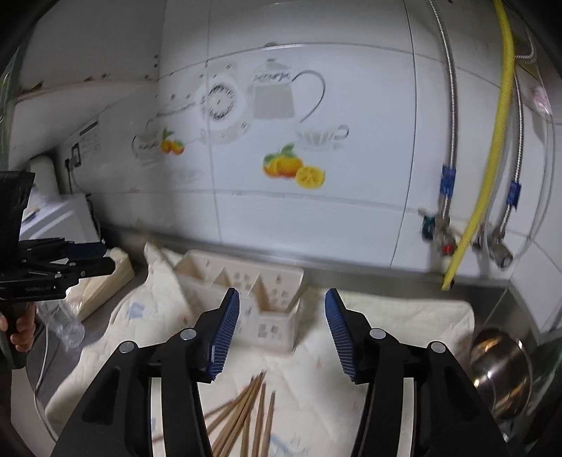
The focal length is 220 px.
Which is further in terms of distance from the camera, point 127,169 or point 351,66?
point 127,169

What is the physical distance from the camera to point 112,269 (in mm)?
166

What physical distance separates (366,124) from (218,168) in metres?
0.254

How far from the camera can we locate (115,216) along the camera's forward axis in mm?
526

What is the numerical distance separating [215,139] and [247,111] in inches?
2.96

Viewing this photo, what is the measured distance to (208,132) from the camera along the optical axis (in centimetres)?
32.7

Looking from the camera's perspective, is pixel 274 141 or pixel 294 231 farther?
pixel 294 231

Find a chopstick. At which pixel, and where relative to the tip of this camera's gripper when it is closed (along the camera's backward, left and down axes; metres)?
(260, 410), offset (-0.106, 0.029, 0.205)

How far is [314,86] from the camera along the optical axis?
0.818 feet

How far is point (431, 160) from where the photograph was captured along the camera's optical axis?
24.6 cm

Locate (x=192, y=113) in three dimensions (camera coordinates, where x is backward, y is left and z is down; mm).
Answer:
(-315, 157, -225)

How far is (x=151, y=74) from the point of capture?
269 millimetres

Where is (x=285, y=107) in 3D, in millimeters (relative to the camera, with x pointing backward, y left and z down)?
(-277, -8, -193)

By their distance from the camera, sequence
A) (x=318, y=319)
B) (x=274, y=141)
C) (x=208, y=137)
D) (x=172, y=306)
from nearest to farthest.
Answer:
(x=274, y=141) → (x=208, y=137) → (x=318, y=319) → (x=172, y=306)

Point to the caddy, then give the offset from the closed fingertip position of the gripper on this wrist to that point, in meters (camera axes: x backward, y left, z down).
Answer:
[246,281], offset (-0.208, 0.055, 0.031)

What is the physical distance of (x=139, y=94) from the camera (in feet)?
1.037

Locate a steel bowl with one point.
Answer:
(499, 362)

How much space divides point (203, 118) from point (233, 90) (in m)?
0.073

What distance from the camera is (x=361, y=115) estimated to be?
0.251 m

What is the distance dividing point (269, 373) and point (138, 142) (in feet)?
1.742
